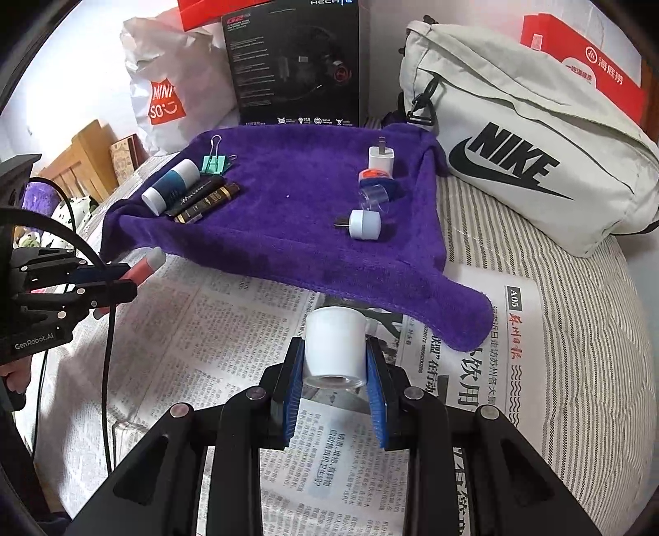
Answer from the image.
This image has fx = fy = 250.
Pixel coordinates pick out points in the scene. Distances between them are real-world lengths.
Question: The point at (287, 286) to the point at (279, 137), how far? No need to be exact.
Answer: About 228 millimetres.

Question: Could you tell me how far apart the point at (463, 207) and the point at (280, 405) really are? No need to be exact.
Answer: Around 249 millimetres, point to point.

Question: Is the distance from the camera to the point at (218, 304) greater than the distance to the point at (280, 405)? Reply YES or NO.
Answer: YES.

